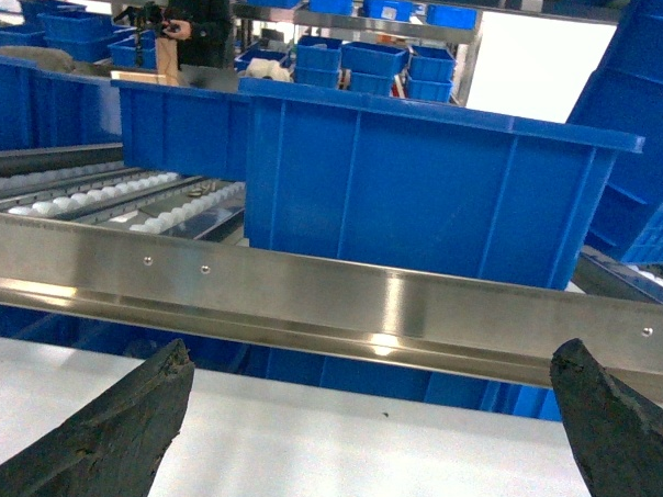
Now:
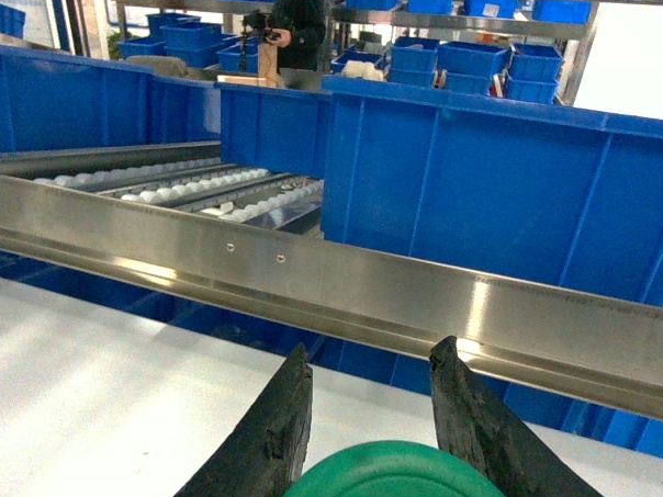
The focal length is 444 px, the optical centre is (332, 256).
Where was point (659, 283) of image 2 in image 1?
[561, 269]
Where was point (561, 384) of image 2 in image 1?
[484, 369]
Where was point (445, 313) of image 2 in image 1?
[374, 312]
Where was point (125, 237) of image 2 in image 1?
[20, 256]
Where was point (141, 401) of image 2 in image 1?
hidden
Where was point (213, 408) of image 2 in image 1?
hidden
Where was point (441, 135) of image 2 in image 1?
[363, 138]
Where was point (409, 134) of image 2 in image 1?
[331, 137]
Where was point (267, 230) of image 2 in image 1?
[187, 240]
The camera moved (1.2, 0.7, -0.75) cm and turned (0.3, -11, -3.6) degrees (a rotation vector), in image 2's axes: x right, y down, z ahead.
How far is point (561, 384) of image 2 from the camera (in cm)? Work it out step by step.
Match in image 1: (484, 369)
Lens distortion: small
Corrected for the turn = (484, 369) rotated by (-0.3, 11, 3.6) degrees = (579, 395)
Shift in x = 579 − 561 = 18 px
Pixels from centre = 579 − 332 = 247 px
Depth = (focal length × move right − pixels from centre × move ahead) / shift = (444 × 1.2 − 247 × (-0.75)) / 18 = (532.8 − (-185.25)) / 18 = 718.05 / 18 = 39.9 cm
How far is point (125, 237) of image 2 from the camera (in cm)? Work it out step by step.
Match in image 1: (20, 256)
Lens distortion: small
Corrected for the turn = (20, 256) rotated by (-0.3, 11, 3.6) degrees = (134, 243)
Shift in x = 134 − 125 = 9 px, too small to triangulate
Depth by eye ≈ 49.1 cm
